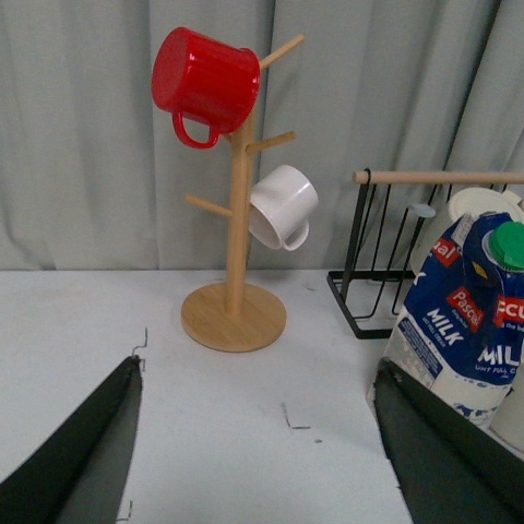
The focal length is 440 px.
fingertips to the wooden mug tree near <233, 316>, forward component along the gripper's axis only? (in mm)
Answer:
338 mm.
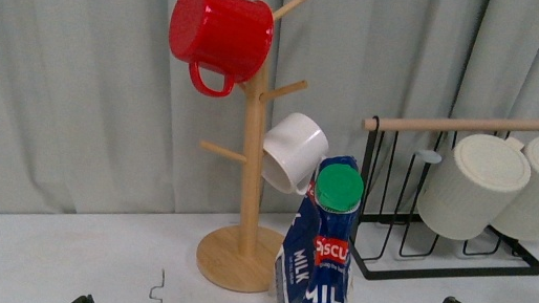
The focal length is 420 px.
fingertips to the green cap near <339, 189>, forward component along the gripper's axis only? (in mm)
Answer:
160 mm.
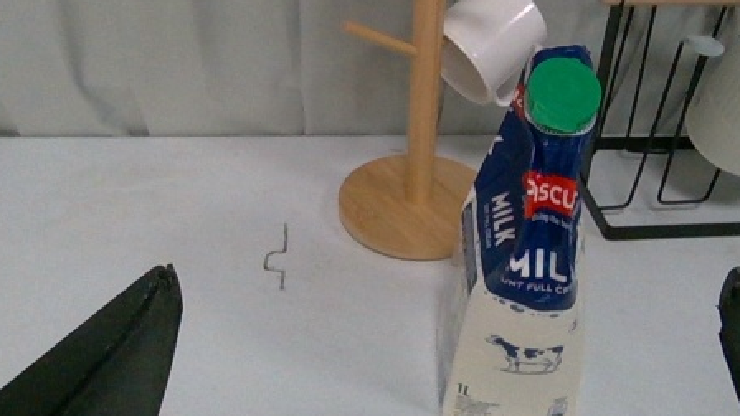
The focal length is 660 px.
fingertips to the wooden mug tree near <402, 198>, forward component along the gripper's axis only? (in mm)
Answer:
346 mm.
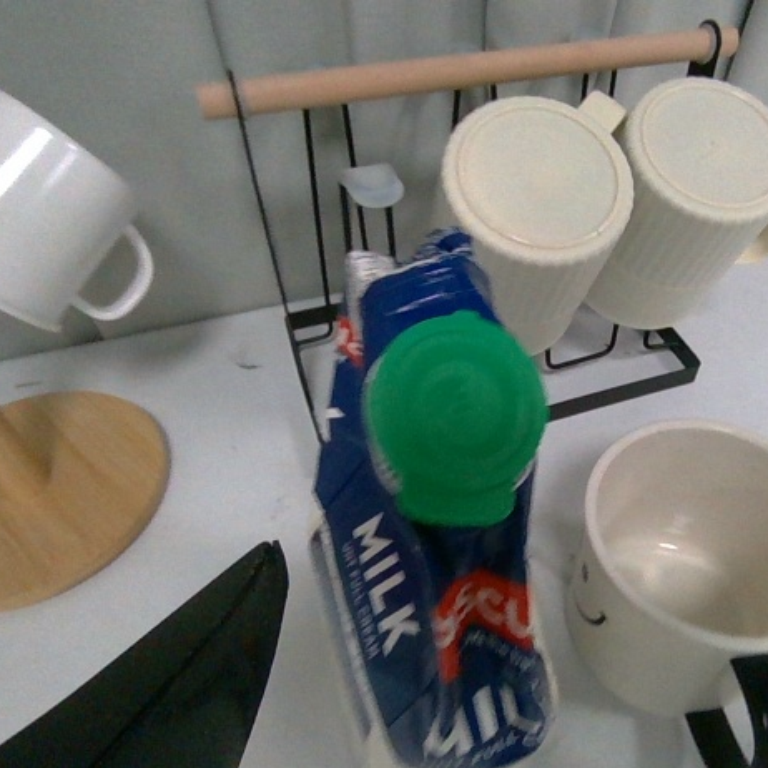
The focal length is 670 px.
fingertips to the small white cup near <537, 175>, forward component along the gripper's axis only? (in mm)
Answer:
184 mm.
